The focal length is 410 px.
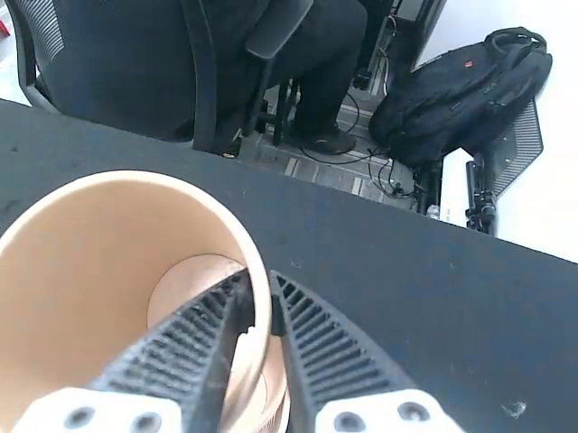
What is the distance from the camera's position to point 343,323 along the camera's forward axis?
4.15 inches

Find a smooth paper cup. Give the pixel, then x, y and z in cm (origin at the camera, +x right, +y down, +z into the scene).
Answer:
(99, 271), at (-7.5, 2.4, 16.7)

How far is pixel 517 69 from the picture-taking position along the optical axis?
1.04 metres

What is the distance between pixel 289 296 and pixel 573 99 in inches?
39.42

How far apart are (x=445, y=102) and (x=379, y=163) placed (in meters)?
0.28

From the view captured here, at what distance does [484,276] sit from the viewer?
410 mm

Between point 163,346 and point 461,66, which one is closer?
point 163,346

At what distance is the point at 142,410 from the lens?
0.243 feet

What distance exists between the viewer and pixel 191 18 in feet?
2.05

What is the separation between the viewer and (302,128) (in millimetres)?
1319

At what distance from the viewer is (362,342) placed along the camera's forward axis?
98mm

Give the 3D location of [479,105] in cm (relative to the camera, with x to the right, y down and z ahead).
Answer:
(52.7, -28.6, 111.2)

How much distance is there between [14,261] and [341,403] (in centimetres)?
11.9

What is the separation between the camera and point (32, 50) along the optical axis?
0.75m

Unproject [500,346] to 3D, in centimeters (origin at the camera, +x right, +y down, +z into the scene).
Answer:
(19.8, 12.4, 37.6)

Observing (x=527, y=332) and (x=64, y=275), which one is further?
(x=527, y=332)

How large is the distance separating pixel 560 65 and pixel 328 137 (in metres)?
0.64

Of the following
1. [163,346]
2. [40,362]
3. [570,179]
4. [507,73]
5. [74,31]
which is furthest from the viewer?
[507,73]
